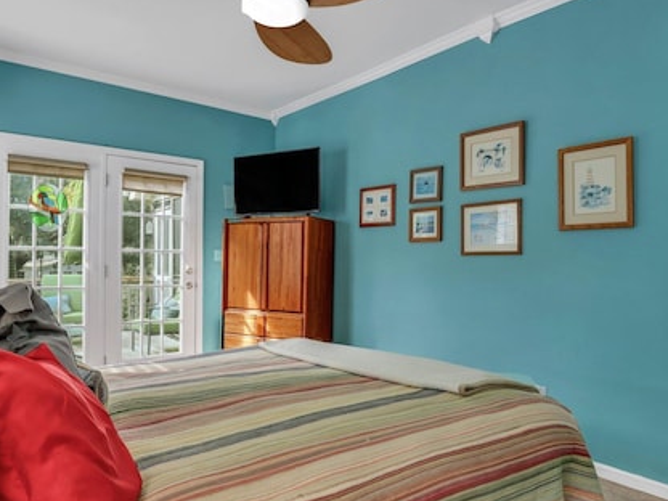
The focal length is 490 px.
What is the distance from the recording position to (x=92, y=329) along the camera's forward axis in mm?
4066

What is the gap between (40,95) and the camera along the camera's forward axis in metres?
3.86

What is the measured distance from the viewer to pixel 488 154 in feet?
10.5

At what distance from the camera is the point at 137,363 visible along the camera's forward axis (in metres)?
2.20

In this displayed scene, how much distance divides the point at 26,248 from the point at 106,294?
0.68 metres

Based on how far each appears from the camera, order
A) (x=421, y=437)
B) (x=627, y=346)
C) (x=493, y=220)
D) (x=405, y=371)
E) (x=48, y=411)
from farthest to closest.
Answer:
(x=493, y=220), (x=627, y=346), (x=405, y=371), (x=421, y=437), (x=48, y=411)

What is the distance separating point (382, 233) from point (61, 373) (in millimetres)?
3104

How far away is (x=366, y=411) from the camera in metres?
1.51

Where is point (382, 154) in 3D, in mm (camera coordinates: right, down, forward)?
(405, -781, 3997)

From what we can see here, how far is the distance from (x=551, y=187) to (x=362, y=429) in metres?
2.12

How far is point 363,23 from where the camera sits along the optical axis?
324 cm

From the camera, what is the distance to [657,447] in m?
2.37

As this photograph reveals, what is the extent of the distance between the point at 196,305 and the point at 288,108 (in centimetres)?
216

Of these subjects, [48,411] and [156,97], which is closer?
[48,411]

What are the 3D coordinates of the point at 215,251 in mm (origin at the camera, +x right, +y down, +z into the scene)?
(-1143, 10, 4771)

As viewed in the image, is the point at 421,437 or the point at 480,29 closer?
the point at 421,437

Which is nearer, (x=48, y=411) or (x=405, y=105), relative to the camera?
(x=48, y=411)

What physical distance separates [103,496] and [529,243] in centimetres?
268

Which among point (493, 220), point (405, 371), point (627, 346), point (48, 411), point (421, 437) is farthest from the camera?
point (493, 220)

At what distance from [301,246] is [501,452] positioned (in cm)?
288

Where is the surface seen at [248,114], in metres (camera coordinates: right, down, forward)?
(-0.87, -1.38, 5.02)

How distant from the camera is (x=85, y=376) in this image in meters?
1.47

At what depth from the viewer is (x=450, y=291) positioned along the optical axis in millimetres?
3414
